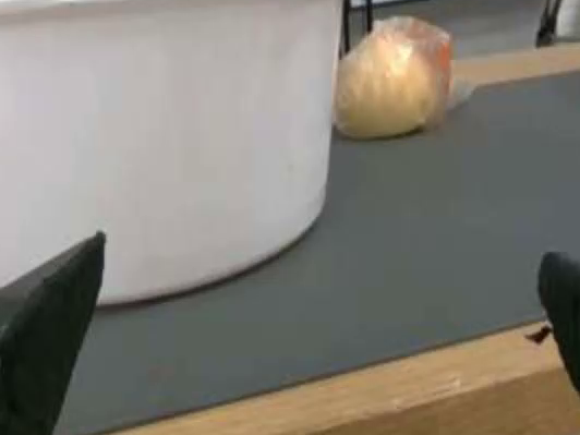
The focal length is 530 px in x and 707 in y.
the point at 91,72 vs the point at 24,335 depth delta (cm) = 10.7
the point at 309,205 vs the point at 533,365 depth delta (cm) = 10.2
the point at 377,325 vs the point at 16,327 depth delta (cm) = 11.8
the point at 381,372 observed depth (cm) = 17.9
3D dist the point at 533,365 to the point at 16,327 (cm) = 15.3
